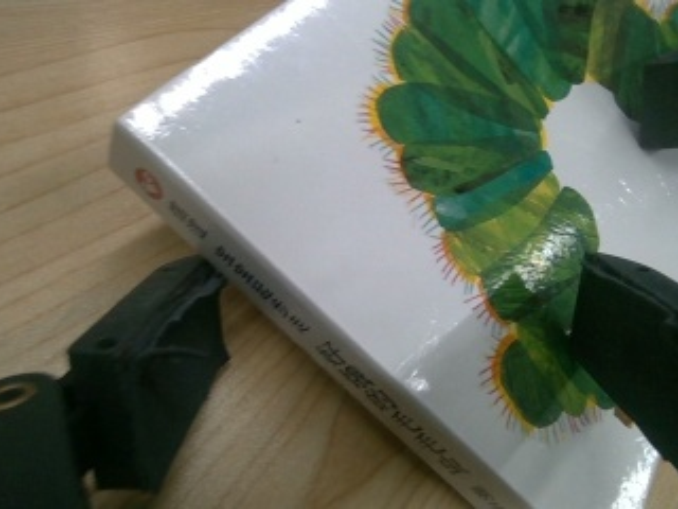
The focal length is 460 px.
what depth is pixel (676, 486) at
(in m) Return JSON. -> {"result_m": 0.130}
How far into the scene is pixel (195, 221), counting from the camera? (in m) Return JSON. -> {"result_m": 0.081}
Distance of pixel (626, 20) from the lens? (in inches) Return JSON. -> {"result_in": 4.9}
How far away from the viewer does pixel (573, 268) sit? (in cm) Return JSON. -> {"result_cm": 9.9}
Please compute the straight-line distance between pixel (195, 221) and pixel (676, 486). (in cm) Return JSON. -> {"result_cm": 15.1}
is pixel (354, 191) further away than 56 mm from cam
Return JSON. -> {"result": true}
